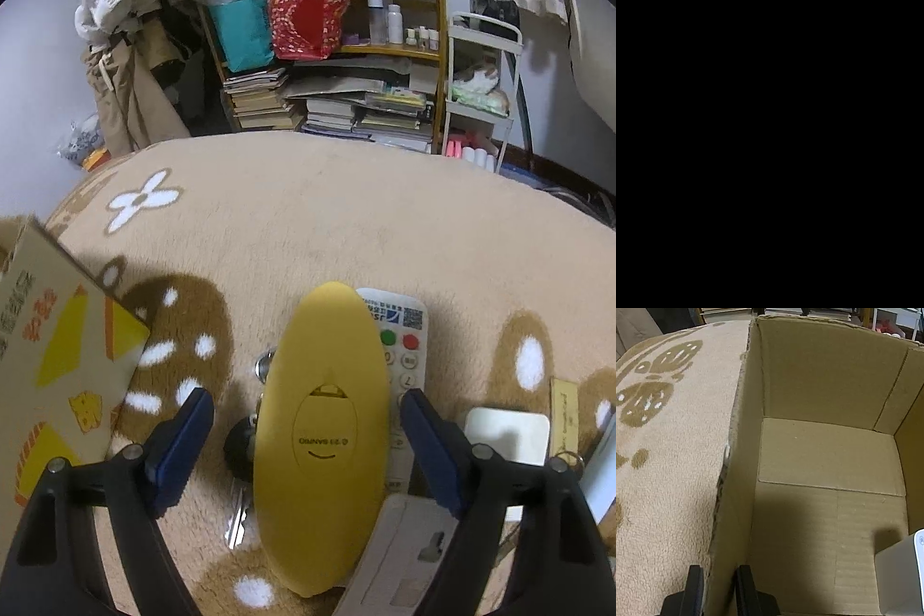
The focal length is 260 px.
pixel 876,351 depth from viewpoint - 16.6 cm
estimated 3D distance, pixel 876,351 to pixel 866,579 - 16.7 cm
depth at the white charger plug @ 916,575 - 12.1 cm
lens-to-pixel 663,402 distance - 29.5 cm
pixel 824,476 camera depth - 21.4 cm
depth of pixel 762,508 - 19.7 cm
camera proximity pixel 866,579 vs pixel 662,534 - Pixel 866,579
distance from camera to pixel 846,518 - 19.5 cm
